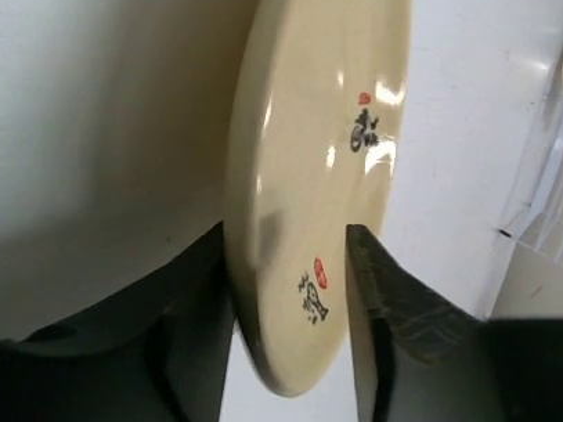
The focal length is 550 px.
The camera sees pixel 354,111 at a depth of 18.7 centimetres.
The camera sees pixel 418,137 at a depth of 29.6 centimetres.
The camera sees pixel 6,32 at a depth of 9.3 centimetres.
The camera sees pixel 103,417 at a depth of 6.1 centimetres.
